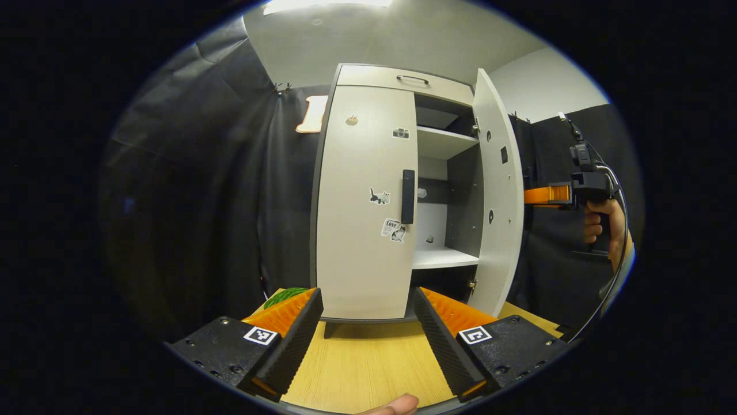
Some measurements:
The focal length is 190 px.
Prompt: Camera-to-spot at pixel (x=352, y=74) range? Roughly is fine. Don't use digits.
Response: Forty-five centimetres.

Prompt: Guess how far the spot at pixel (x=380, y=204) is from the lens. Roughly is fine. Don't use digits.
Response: Forty-four centimetres.

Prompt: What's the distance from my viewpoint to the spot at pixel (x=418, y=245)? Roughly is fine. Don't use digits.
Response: Seventy-seven centimetres.

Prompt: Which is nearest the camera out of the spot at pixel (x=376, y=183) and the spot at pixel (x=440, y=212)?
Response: The spot at pixel (x=376, y=183).

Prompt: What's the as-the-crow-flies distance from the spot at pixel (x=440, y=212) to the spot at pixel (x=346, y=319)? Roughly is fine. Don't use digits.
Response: Sixty-one centimetres.

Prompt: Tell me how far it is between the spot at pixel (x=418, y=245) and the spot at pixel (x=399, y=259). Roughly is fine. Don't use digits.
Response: Thirty-five centimetres.

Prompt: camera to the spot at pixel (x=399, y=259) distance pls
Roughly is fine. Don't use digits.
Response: Forty-five centimetres.

